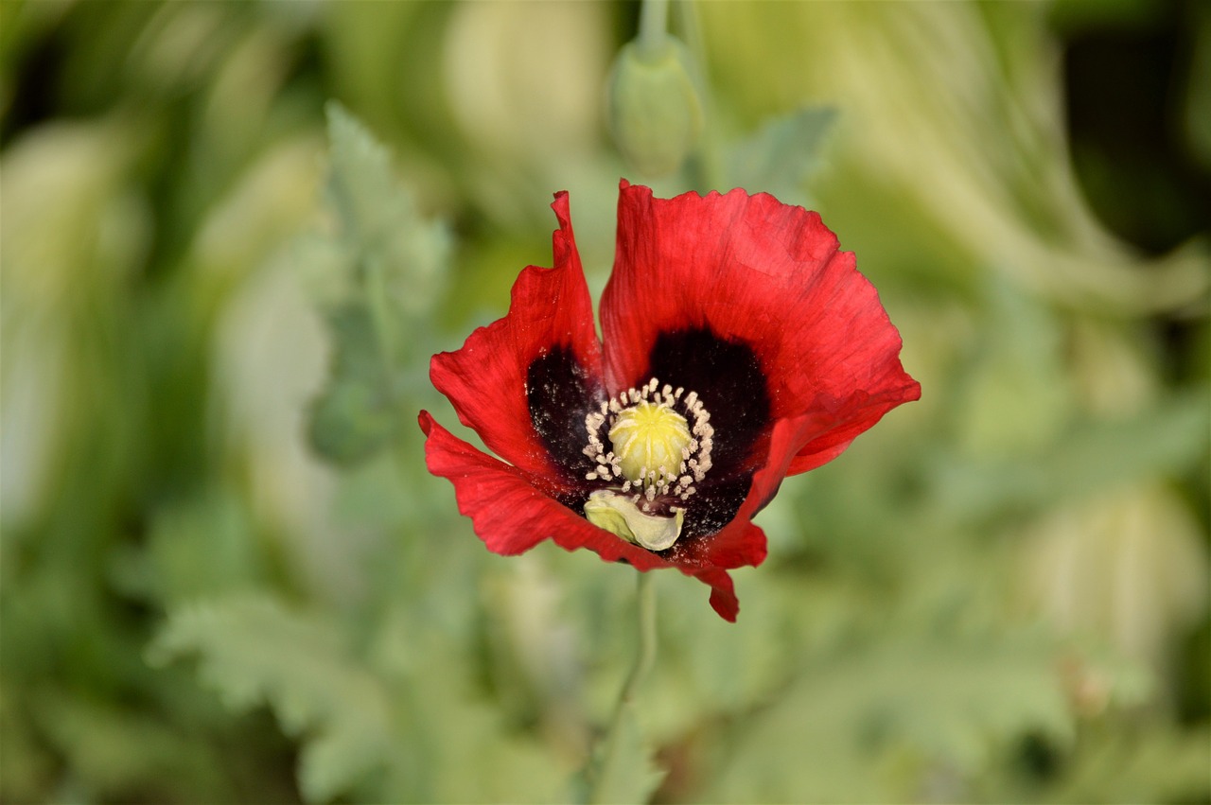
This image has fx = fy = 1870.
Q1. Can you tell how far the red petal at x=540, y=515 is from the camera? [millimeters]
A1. 297

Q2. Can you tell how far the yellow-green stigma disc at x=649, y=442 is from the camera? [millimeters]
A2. 341

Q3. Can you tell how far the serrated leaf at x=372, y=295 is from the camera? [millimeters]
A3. 409

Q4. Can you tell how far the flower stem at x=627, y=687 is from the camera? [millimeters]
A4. 323

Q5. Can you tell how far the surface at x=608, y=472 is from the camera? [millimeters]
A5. 355

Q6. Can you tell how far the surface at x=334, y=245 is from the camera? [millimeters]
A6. 414

